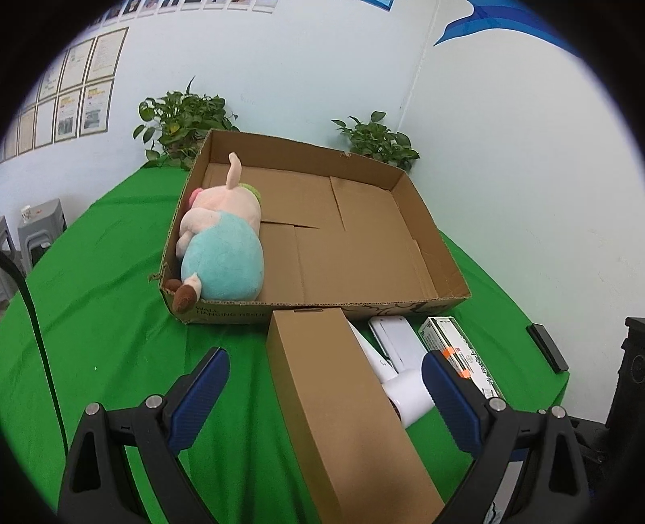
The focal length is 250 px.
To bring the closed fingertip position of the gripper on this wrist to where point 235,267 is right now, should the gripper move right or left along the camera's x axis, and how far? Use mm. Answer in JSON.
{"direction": "left", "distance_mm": 87}

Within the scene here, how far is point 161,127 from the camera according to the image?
26.38 inches

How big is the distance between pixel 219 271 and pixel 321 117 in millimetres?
1107

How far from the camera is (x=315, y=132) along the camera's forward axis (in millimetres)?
1058

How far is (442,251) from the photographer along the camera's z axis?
16.74 inches

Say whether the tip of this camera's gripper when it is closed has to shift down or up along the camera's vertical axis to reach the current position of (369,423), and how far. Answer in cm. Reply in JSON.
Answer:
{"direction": "down", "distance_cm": 8.5}

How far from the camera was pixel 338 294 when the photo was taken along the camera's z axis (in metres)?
0.357

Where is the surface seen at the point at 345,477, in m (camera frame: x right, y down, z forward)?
(0.016, 0.141, 0.135)

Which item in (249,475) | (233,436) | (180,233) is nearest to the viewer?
(249,475)

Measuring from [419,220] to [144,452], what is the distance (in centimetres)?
53.3

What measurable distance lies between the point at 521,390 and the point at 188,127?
47.30 inches

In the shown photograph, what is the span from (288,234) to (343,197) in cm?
17.0

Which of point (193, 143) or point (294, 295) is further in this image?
point (193, 143)

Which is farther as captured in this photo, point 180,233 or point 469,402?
point 180,233

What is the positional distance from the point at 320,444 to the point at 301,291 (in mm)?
212

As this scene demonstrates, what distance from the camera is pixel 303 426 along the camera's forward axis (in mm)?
175

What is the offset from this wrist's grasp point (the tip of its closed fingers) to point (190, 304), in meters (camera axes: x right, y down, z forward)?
(-0.120, -0.012, 0.068)

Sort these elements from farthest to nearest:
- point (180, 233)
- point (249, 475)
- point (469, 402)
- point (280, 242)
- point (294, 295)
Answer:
point (280, 242)
point (294, 295)
point (180, 233)
point (249, 475)
point (469, 402)

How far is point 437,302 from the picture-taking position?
1.142 ft

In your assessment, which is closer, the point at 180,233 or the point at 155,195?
the point at 180,233

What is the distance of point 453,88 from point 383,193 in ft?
2.420

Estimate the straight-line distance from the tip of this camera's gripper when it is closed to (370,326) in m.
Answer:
0.213

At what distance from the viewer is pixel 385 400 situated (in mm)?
200

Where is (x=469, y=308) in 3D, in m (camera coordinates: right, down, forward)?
(0.319, 0.063, 0.471)

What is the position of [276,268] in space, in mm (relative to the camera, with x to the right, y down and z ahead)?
(-66, -15, 343)

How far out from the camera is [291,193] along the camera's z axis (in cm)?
44.2

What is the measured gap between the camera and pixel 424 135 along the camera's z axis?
3.010ft
